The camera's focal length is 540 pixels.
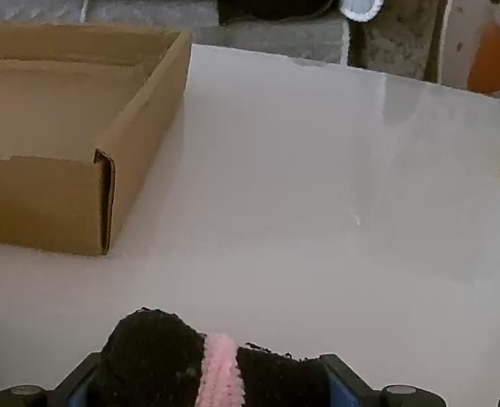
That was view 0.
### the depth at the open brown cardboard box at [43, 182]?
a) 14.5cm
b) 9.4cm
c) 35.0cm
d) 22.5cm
d)

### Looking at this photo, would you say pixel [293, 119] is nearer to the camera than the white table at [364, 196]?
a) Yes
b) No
b)

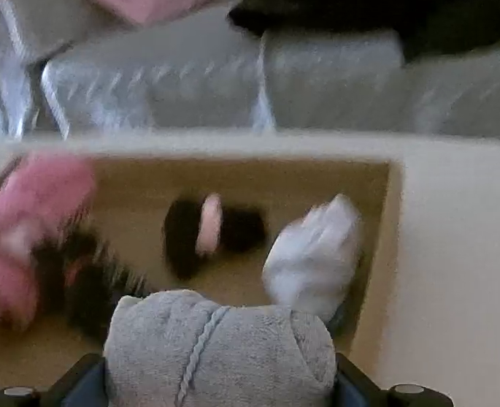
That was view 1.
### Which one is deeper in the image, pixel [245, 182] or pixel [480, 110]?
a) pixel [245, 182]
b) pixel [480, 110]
b)

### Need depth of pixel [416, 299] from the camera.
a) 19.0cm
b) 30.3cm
b)

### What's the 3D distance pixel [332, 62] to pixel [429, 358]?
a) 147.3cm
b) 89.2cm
b)

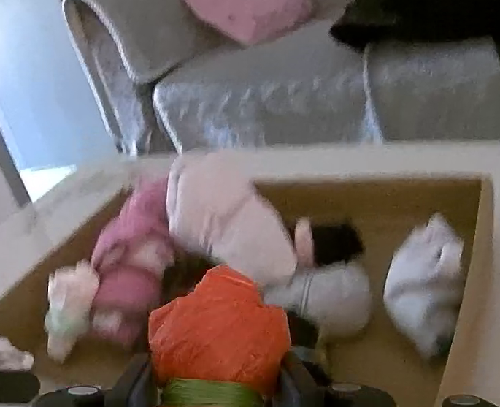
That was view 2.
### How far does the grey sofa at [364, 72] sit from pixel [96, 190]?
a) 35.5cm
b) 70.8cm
b)

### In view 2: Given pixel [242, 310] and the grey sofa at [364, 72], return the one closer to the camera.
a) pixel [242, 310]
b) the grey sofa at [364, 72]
a)

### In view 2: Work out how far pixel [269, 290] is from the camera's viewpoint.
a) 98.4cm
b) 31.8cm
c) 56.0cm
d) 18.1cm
b)

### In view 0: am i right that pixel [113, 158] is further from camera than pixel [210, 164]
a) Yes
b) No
b)

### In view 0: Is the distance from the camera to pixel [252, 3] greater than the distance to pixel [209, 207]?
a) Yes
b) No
a)

